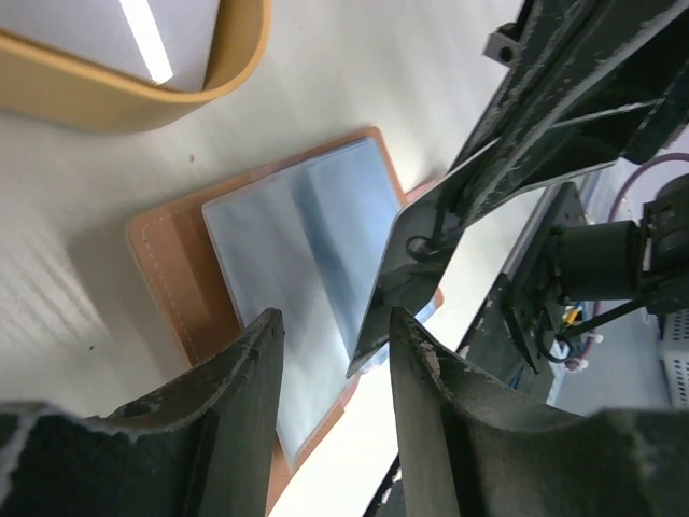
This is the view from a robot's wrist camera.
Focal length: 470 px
Determine whether pixel column 446, row 414 is positioned farther from the camera than pixel column 662, row 225.
Answer: Nope.
Is pixel column 481, row 84 farther from the camera than pixel column 58, row 161?
Answer: Yep.
How far back is pixel column 432, row 154 relative to pixel column 290, row 319, as seen by the camera? Round it.
Answer: Pixel column 432, row 154 is 10 cm farther back.
Compute the norm of the vector from pixel column 432, row 154 to pixel column 58, row 161. Round it.
Answer: About 20 cm.
